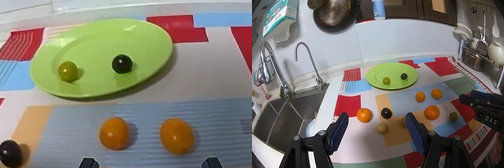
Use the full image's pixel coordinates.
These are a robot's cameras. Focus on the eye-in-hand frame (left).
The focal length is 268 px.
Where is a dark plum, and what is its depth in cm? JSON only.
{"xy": [10, 152], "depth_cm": 24.7}
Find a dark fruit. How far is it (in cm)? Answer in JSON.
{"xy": [122, 63], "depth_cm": 34.9}
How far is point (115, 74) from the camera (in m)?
0.365
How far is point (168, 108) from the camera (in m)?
0.310
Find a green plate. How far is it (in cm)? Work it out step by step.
Pixel: (146, 37)
Opposite edges: (30, 73), (174, 45)
Apparent size = sqrt((174 - 30)^2 + (73 - 45)^2) = 147 px
True size: about 21.6 cm
Distance = focal length * true size / apparent size = 268 * 21.6 / 147 = 39.4 cm
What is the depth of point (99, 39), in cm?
44.7
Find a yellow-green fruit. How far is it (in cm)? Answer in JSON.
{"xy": [67, 71], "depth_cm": 35.0}
